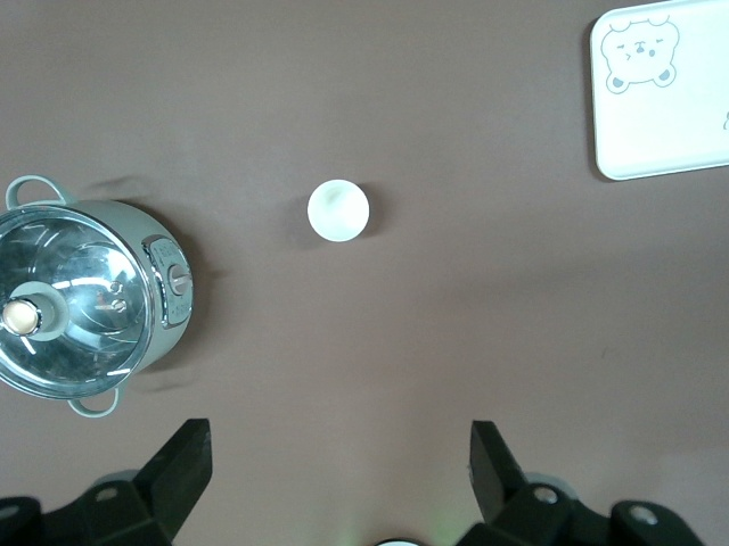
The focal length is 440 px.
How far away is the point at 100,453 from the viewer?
27.85 inches

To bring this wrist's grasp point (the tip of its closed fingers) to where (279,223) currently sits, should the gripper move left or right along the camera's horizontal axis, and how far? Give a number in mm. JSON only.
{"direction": "left", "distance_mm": 118}

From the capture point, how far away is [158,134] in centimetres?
62.0

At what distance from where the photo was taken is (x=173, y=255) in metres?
0.579

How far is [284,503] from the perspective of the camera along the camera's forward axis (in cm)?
71.8

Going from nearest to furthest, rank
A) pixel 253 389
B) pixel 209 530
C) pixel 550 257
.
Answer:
1. pixel 550 257
2. pixel 253 389
3. pixel 209 530

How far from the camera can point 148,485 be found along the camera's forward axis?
0.114 m

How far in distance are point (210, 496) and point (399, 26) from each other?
77.0 centimetres

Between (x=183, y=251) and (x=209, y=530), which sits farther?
(x=209, y=530)

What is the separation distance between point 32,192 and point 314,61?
0.449 metres

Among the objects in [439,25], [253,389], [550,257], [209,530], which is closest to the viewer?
[439,25]

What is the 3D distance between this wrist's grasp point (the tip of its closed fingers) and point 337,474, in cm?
60.2

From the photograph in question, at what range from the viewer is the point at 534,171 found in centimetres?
62.1

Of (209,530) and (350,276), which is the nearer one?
(350,276)

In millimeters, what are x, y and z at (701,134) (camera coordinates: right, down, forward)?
(461, -198, 606)

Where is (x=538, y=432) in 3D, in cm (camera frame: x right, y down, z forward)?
(26.7, 24.4, 68.9)

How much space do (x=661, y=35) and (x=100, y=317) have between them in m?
0.848

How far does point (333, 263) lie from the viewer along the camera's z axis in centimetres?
64.9

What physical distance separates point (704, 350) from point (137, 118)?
0.901 metres

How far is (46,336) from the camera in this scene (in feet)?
1.629

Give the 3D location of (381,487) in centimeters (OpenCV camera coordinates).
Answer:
(2.1, 33.9, 71.0)

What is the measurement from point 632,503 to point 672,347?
69.5cm

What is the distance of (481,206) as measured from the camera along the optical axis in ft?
2.070

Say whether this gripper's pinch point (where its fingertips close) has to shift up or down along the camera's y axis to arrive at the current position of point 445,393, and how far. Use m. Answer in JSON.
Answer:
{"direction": "down", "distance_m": 0.115}

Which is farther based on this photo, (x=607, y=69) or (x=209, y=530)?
(x=209, y=530)

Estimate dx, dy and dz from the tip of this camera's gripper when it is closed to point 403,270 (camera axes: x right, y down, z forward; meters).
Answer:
(0.063, -0.074, 0.485)

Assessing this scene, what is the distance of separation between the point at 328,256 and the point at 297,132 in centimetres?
18.0
